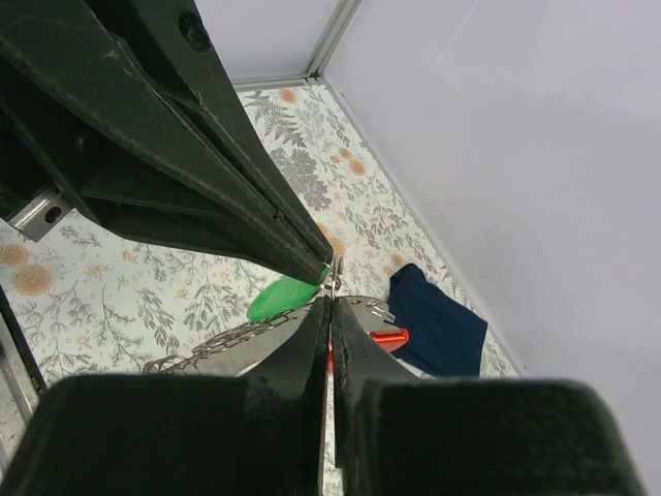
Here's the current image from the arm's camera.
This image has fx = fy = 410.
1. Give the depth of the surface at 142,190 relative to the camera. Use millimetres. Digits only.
123
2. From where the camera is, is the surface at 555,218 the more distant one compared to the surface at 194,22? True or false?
True
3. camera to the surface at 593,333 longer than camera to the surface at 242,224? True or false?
True
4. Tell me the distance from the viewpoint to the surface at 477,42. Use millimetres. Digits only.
689
